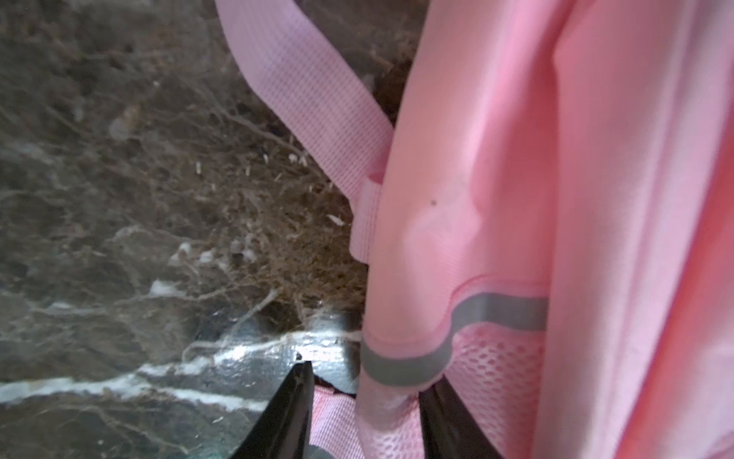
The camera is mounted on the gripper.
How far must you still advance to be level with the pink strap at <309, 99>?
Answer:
0.029 metres
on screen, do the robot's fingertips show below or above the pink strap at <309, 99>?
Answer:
Below
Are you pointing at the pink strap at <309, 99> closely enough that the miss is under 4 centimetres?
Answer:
Nope
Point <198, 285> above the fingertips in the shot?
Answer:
Yep
